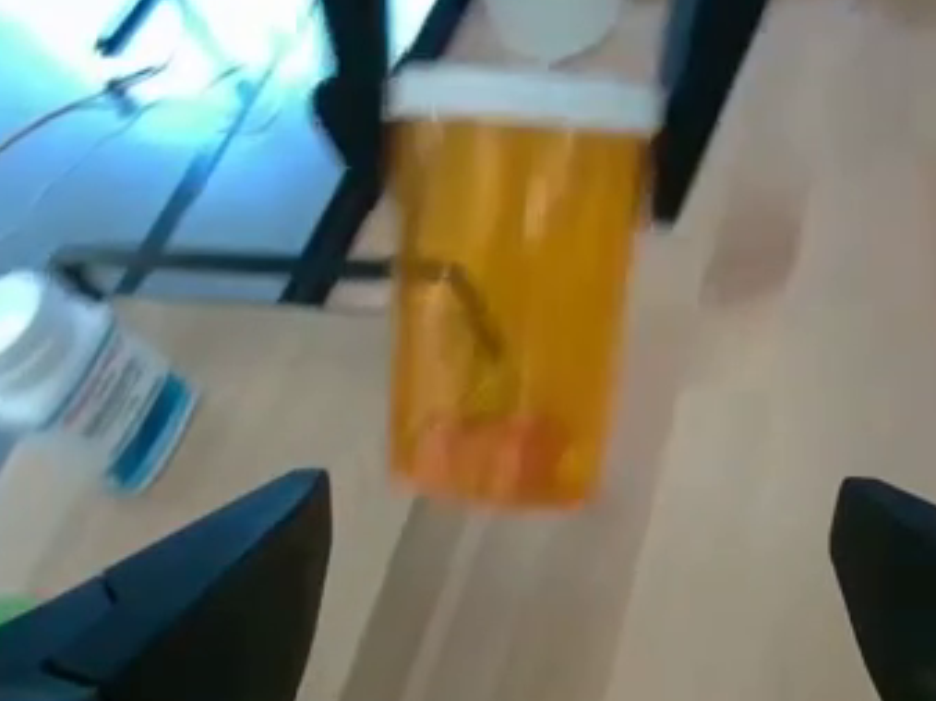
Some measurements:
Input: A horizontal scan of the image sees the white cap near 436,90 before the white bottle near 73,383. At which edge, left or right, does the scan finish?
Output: left
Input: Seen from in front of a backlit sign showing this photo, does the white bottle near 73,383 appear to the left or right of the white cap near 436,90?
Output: left
